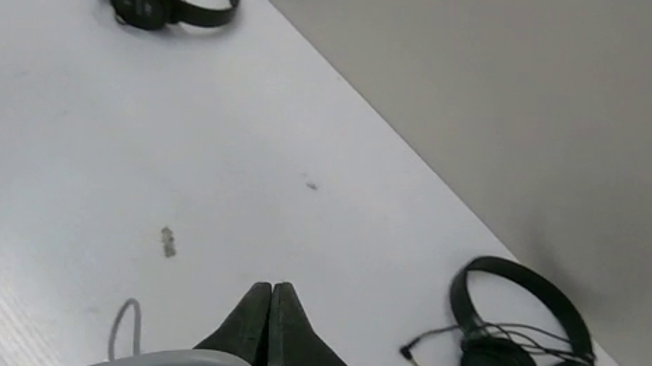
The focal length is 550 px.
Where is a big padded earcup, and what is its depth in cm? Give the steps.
Position in the image: (496, 363)
Edges: (459, 365), (533, 361)
Size in pixels = √((533 - 459)² + (365 - 361)²) = 74 px
Actual size ≈ 6.5 cm
Distance = focal length × actual size / size in pixels = 550 × 6.5 / 74 = 48.3 cm
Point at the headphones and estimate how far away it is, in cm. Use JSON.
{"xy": [146, 2], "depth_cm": 59.2}
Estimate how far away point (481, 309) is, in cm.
57.0
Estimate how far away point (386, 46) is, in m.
0.60
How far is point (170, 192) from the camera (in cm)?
54.0
